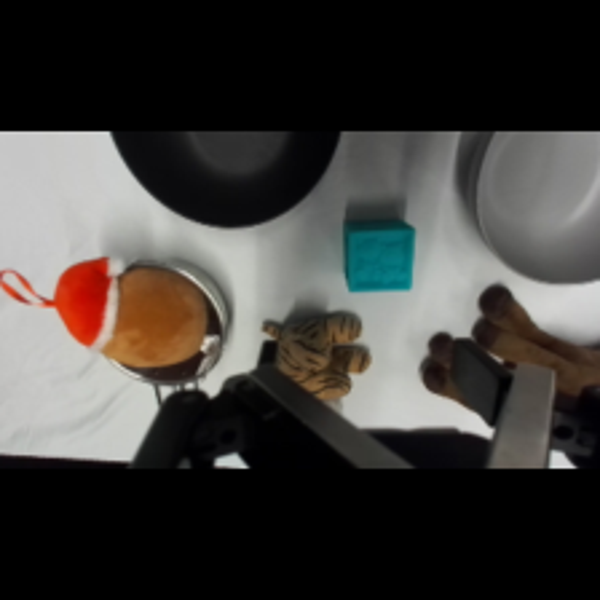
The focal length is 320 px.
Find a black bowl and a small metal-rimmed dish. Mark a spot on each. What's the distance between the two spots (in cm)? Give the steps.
Black bowl: at (226, 172), depth ≈ 30.6 cm
Small metal-rimmed dish: at (212, 298), depth ≈ 30.7 cm
Gap in the image plane ≈ 12.0 cm
Depth gap = 30.7 - 30.6 = 0.1 cm
Total distance = √(gap in the image plane² + depth gap²) = √(12.0² + 0.1²) = 12.0 cm
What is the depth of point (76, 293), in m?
0.260
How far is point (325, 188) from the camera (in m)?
0.311
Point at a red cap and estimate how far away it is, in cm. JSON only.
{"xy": [81, 304], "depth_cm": 26.2}
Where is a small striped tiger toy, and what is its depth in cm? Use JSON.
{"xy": [317, 352], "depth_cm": 30.8}
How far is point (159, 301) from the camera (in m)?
0.282
